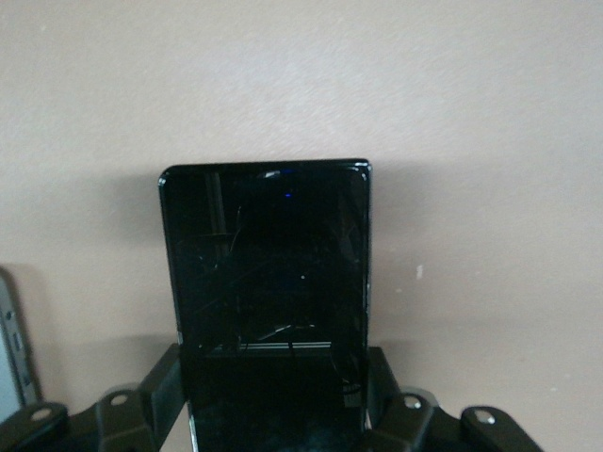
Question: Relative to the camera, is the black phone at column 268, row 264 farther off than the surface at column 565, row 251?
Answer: Nope.

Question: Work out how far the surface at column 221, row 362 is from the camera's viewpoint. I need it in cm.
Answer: Around 13.4 cm.

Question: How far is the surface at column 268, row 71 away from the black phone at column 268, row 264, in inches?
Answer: Looks like 2.9 in.

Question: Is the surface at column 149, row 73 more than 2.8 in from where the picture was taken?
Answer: Yep.

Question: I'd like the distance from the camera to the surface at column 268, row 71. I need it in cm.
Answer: 13.9 cm, roughly.

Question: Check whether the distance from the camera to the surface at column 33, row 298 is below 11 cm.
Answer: Nope.

